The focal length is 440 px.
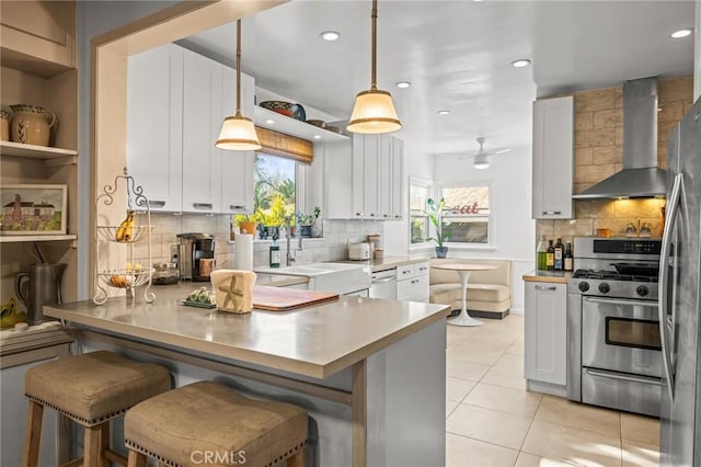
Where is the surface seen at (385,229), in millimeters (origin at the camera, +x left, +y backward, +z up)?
(-468, -5992, 52)

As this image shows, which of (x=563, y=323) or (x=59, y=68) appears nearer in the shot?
(x=59, y=68)

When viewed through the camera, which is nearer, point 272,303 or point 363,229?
point 272,303

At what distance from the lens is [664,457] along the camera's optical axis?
1800 millimetres

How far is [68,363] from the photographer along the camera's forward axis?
1746 mm

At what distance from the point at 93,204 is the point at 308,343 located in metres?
1.42

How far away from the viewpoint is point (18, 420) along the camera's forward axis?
6.43 feet

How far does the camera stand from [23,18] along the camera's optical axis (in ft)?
6.61

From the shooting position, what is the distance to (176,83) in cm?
272

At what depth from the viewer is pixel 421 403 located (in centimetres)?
173

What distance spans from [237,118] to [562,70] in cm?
263

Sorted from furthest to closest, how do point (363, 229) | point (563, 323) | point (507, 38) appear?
point (363, 229) > point (563, 323) > point (507, 38)

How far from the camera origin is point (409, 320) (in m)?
1.64

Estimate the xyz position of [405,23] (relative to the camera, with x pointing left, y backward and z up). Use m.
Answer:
(-0.33, -2.67, 1.27)

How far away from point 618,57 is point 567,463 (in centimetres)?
276

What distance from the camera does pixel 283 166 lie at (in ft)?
14.2

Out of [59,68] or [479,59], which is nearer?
[59,68]

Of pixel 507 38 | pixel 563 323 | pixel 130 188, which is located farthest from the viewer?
pixel 563 323

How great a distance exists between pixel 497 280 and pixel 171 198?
203 inches

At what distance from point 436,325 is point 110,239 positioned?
5.13 feet

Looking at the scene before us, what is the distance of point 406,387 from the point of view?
1.63 m

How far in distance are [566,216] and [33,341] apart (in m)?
3.88

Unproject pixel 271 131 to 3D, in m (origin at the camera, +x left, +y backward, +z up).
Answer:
(0.72, -3.99, 0.92)
